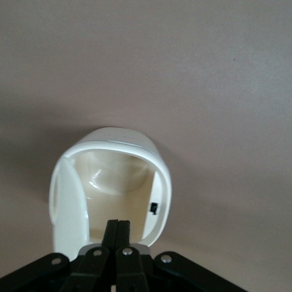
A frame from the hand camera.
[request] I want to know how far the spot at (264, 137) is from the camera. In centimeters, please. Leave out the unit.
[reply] 37.4
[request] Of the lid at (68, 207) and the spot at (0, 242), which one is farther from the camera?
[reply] spot at (0, 242)
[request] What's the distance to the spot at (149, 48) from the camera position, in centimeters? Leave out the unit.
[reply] 33.3
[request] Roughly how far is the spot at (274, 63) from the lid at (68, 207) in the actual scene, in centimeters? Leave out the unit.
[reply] 34.1
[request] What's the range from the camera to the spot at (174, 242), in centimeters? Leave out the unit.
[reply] 41.6
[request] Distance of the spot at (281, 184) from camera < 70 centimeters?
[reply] Yes.
